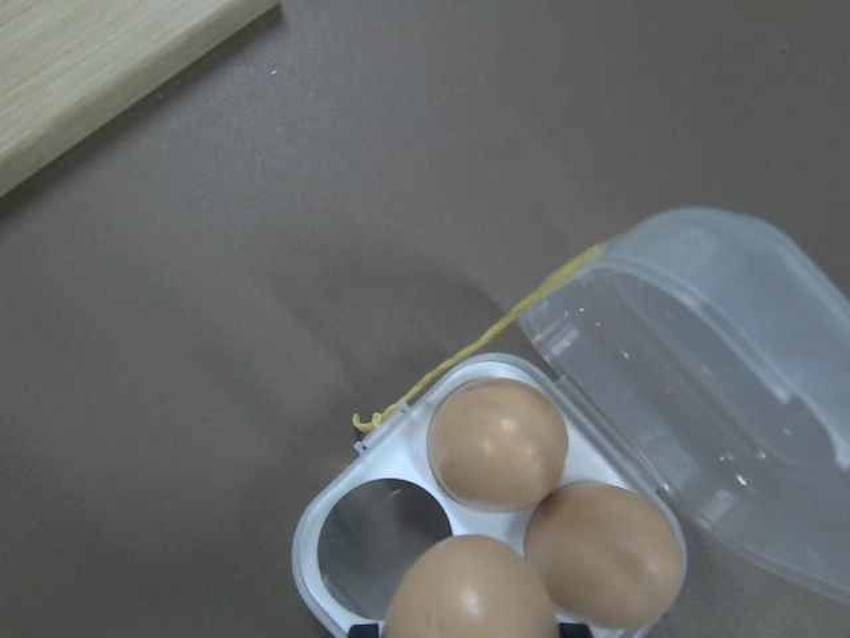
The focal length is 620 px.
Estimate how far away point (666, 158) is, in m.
0.267
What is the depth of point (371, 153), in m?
0.247
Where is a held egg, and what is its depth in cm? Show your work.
Pixel: (469, 590)
Endpoints: (399, 586), (543, 586)
Size in pixels = 543 - 399 = 144 px
Physical size ~ 3.5 cm
Distance from the camera = focal length * physical size / size in pixels = 620 * 3.5 / 144 = 15.1 cm
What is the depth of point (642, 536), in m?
0.179
